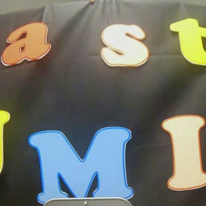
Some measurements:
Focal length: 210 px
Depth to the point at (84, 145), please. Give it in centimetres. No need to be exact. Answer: That's 65 cm.
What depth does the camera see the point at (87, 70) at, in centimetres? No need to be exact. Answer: Around 74 cm.
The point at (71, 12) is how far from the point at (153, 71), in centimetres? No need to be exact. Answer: Somewhere around 48 cm.
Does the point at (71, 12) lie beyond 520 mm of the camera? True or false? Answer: true
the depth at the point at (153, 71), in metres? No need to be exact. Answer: Somewhere near 0.74 m.
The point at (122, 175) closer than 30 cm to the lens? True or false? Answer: false
